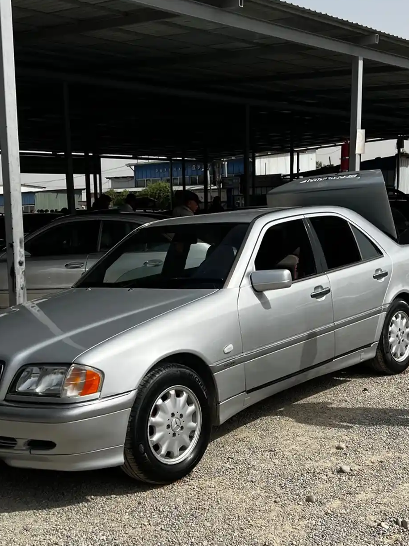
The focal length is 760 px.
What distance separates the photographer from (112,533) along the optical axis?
3.88 meters

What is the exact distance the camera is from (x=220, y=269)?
5195 millimetres

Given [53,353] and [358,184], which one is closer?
[53,353]

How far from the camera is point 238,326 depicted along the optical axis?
490 cm

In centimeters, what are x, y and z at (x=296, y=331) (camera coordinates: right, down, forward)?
(66, 42, 541)

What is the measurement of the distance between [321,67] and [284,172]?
192 feet

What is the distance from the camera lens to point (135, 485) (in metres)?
4.49

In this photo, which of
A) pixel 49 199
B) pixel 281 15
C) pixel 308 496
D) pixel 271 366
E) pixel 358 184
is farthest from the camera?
pixel 49 199

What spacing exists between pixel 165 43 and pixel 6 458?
980cm

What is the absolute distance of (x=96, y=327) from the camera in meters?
4.53

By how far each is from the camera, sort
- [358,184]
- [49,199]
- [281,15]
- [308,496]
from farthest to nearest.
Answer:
[49,199] > [281,15] > [358,184] > [308,496]

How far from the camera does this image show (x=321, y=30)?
12095 mm

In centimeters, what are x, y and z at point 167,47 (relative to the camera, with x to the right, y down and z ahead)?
(-63, -388, 1312)

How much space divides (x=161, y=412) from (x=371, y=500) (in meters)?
1.28

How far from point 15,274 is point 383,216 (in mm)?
3806

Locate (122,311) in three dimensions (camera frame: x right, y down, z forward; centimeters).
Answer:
(-51, 24, 477)

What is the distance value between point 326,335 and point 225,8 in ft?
19.6

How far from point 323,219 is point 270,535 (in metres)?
3.01

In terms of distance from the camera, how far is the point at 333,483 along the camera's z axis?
438 centimetres

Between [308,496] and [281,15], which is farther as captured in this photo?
[281,15]

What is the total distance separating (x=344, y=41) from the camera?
12911mm

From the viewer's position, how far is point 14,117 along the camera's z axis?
795 cm
